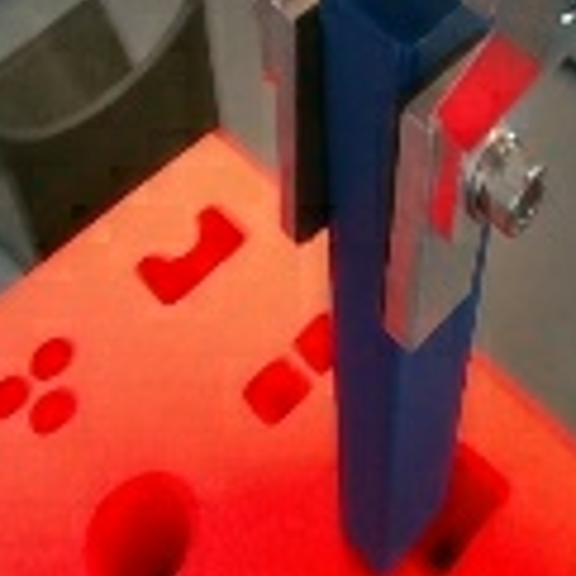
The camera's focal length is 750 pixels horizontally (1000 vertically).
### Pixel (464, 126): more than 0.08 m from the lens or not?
Yes

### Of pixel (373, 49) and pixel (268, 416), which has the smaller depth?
Pixel (373, 49)

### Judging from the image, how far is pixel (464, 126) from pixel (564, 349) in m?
0.246 m

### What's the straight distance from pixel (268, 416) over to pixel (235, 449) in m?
0.024 m

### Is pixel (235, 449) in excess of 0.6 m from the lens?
No

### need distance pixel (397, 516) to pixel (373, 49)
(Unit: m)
0.116 m

